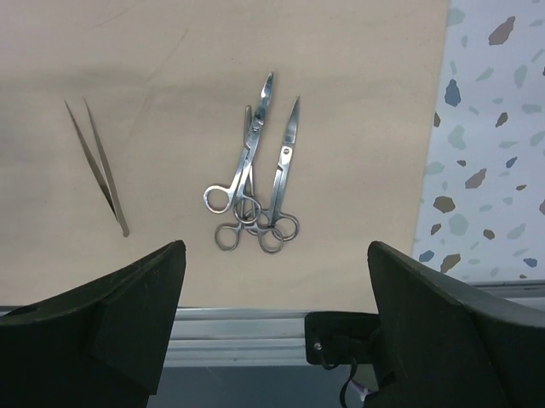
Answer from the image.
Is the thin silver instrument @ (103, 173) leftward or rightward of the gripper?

left

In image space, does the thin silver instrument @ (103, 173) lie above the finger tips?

yes

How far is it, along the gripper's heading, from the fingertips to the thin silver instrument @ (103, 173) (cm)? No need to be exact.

14

